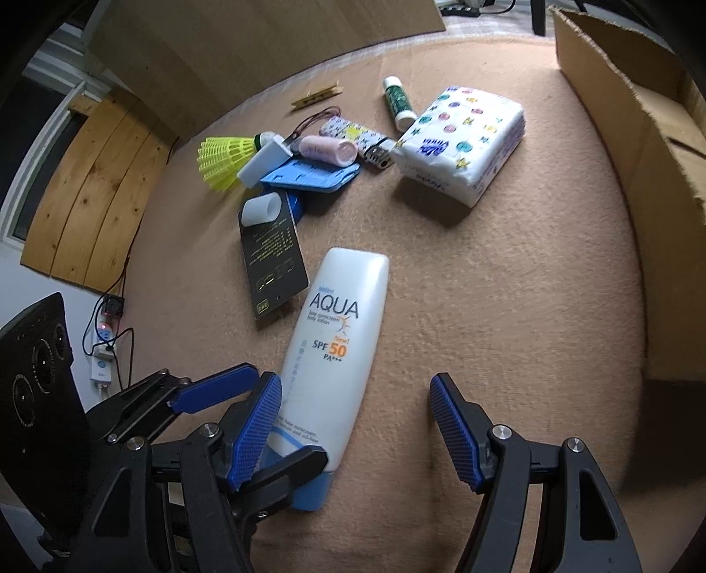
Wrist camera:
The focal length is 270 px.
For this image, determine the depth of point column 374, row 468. ~12.5 centimetres
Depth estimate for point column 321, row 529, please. ~12.8 centimetres
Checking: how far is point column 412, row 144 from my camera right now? ~12.6 centimetres
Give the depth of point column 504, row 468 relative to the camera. ~5.7 centimetres
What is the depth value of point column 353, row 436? ~13.5 centimetres
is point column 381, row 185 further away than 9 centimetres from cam yes
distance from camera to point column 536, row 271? ~11.0 centimetres
